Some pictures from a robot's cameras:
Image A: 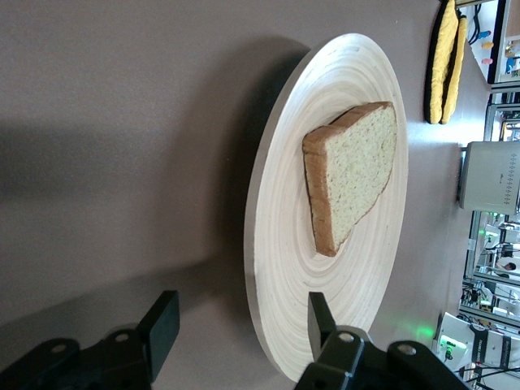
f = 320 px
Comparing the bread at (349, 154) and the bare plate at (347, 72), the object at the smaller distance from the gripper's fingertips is the bread.
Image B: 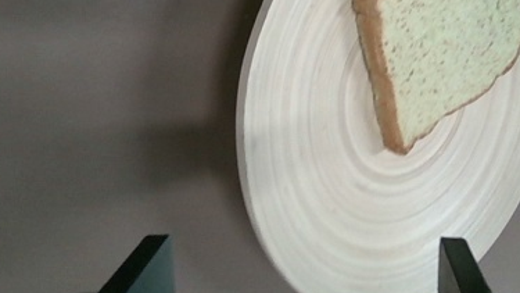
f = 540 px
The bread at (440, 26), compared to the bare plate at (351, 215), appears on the right side in the image.
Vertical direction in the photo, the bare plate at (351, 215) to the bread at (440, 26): up.
